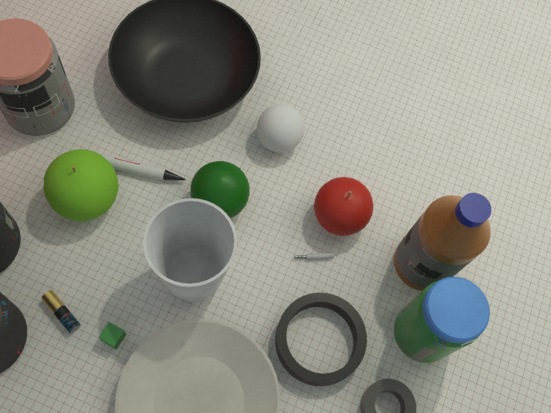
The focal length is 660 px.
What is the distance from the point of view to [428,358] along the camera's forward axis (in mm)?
690

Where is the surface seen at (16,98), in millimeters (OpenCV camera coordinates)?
(-276, -115, 703)

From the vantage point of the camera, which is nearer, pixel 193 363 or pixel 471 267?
pixel 193 363

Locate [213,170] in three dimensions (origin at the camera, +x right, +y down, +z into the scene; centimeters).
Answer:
(-6.7, -3.9, 71.7)

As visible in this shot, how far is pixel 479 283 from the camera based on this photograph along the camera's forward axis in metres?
0.762

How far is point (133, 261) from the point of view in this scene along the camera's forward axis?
73.7 centimetres

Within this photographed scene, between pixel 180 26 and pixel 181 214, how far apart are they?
0.973 feet

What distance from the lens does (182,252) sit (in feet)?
2.434

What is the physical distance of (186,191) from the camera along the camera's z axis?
0.775 m

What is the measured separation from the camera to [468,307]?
2.051 ft

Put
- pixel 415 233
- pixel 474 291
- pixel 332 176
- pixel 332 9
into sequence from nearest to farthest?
pixel 474 291, pixel 415 233, pixel 332 176, pixel 332 9

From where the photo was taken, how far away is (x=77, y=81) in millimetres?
818

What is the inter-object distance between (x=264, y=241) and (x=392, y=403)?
22.6 cm

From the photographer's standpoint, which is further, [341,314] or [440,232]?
[341,314]

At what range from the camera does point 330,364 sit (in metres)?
0.712

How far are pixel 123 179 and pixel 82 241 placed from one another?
88 mm

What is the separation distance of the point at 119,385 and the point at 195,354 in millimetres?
83

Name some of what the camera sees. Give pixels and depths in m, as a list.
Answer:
- jar [32, 80]: 0.689 m
- ball [222, 186]: 0.709 m
- bottle [443, 239]: 0.638 m
- bowl [184, 58]: 0.839 m
